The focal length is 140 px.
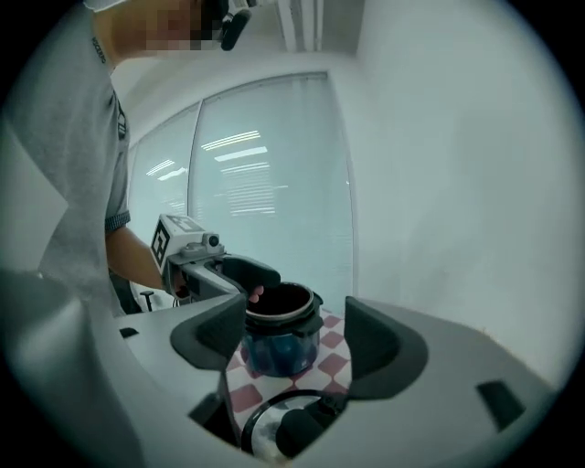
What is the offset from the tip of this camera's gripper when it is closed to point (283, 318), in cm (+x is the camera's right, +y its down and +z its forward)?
(-1.4, 13.7, 16.7)

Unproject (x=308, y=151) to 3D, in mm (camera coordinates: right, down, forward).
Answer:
(86, -465, 728)

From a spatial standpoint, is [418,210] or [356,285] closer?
[418,210]

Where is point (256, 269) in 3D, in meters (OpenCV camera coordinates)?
(-0.057, 0.057, 0.203)

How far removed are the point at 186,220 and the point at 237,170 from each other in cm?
69.5

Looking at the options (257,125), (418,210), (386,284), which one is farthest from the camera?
(257,125)

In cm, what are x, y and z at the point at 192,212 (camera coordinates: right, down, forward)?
(-70.6, -13.6, 83.5)

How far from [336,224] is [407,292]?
56.6 cm

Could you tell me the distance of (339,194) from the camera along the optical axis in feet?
2.345

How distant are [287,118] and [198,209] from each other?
83.9 cm

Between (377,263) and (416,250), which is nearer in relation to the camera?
(416,250)

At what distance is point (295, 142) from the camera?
735mm

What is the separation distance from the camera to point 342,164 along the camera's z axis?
706mm

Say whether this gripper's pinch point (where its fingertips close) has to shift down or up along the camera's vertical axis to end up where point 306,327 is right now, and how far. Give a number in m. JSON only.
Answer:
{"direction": "down", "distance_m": 0.157}

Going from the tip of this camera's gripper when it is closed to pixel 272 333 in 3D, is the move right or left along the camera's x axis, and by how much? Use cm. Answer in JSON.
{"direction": "left", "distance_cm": 3.8}

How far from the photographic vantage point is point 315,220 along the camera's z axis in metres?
0.735

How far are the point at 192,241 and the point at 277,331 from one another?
248 millimetres

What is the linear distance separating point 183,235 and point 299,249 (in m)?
0.621

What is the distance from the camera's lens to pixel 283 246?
75.9 centimetres

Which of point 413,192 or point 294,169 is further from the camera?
point 294,169

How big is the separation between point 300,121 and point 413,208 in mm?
814

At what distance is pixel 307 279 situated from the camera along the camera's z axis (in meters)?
0.747

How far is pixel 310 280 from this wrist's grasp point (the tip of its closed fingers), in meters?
0.682

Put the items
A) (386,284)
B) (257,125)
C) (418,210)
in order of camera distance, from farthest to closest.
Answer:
(257,125), (386,284), (418,210)

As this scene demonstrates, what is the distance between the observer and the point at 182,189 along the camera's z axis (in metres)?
0.838

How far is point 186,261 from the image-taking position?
0.145 meters

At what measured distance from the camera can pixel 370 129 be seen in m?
0.652
